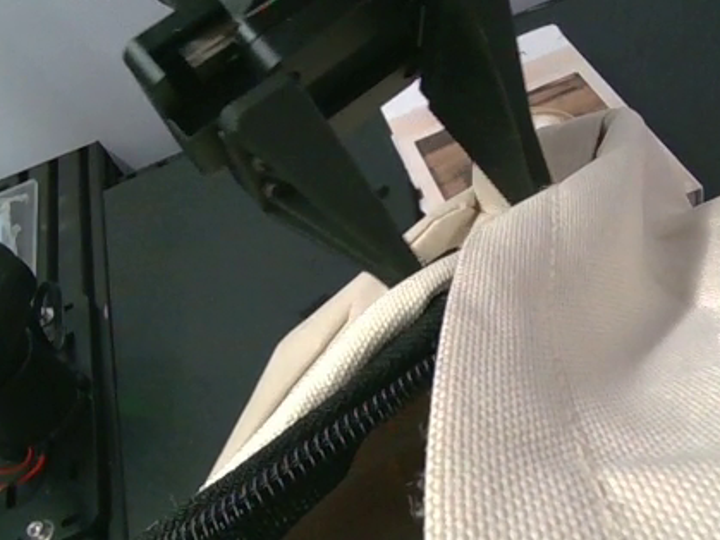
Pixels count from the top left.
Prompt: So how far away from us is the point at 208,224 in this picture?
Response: Around 24.3 inches.

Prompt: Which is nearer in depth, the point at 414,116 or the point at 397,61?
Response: The point at 397,61.

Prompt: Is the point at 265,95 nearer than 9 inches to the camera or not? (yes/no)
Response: Yes.

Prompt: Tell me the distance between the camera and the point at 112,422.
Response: Around 20.0 inches.

